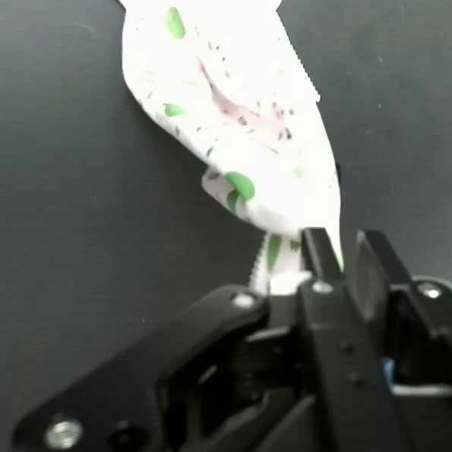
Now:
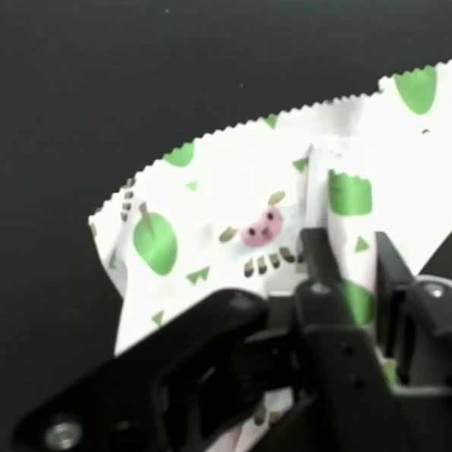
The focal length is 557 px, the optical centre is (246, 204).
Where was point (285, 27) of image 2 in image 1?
out of view
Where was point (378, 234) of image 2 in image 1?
moved
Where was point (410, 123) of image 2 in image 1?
out of view
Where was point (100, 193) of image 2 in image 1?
out of view
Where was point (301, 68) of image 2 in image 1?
out of view
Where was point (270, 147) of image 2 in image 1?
out of view
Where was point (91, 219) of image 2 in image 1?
out of view
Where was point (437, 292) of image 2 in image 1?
on the gripper
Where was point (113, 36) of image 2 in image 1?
out of view
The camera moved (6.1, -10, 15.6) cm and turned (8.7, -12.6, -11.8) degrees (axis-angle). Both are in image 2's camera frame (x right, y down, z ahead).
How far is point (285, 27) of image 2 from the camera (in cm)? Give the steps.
Same point in image 1: out of view, so can't triangulate
Estimated depth: about 17.0 cm
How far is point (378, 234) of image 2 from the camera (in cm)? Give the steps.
Same point in image 1: it moved, so can't triangulate
Estimated depth: about 16.2 cm
